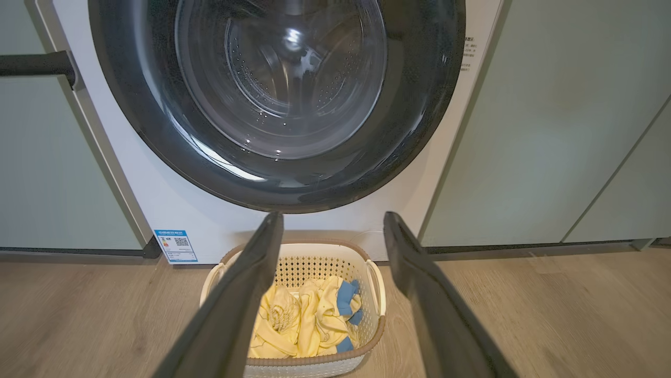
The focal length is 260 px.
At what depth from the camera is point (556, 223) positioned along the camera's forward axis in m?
0.629

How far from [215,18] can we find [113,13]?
0.391ft

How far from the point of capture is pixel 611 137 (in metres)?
0.484

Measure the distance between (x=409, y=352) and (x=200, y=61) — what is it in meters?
0.639

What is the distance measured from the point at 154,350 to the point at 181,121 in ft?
1.477

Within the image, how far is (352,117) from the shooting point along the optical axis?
415mm

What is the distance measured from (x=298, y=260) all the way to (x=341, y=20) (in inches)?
17.84

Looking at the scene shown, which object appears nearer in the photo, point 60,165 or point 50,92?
point 50,92

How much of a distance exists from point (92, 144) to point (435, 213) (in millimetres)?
666

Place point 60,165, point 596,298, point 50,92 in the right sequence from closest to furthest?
point 50,92 → point 60,165 → point 596,298

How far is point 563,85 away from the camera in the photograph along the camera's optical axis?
41.4cm

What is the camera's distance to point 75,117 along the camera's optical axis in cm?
39.1

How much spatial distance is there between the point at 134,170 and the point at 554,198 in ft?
2.869

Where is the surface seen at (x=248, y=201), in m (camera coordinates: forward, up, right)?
(0.460, -0.033, -0.152)

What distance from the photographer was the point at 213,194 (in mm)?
451

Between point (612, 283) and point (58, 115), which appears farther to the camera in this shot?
point (612, 283)

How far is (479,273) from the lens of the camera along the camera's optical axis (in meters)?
0.683

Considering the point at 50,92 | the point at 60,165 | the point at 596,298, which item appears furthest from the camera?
the point at 596,298

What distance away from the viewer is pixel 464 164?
49.4cm

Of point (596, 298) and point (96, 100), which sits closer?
point (96, 100)

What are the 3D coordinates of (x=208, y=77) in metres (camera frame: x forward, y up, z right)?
(0.388, 0.161, -0.192)

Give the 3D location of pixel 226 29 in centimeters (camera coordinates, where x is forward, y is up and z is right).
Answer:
(35.0, 21.4, -14.9)

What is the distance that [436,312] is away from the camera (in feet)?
0.204
